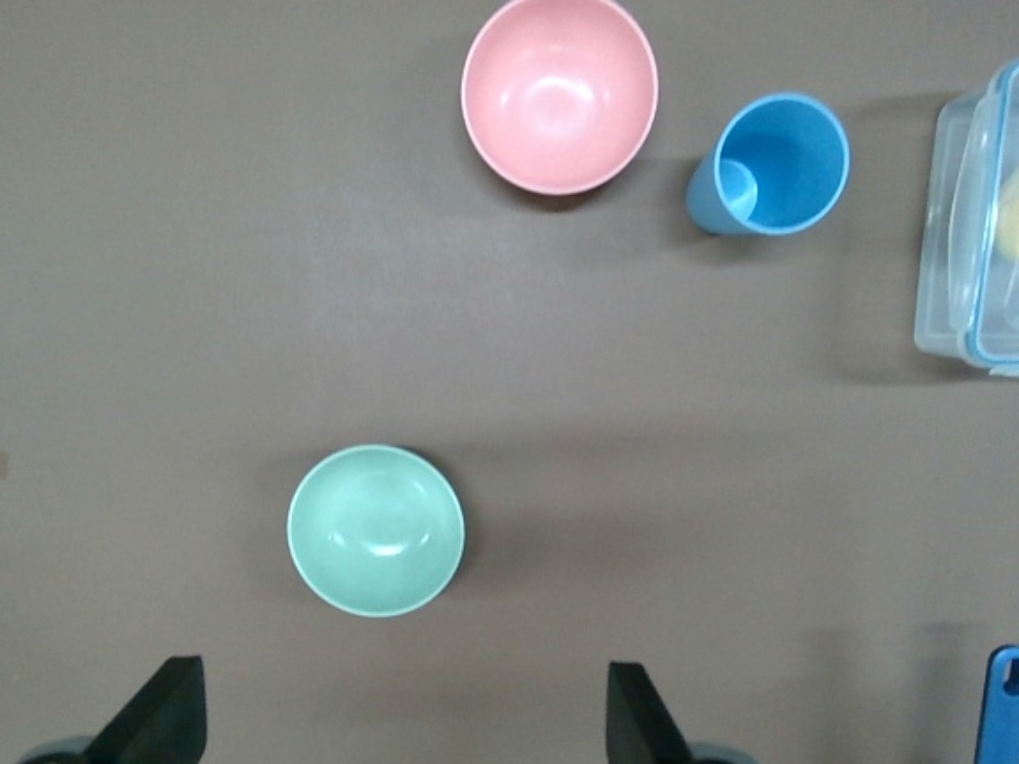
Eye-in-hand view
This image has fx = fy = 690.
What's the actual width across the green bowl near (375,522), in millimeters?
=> Best guess: 136 millimeters.
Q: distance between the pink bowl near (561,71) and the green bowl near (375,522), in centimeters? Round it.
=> 38 centimeters or so.
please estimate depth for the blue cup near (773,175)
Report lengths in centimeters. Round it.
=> That's 50 centimeters.
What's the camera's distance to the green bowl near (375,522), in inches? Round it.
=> Looks like 22 inches.
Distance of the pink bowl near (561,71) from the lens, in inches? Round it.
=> 20 inches or so.
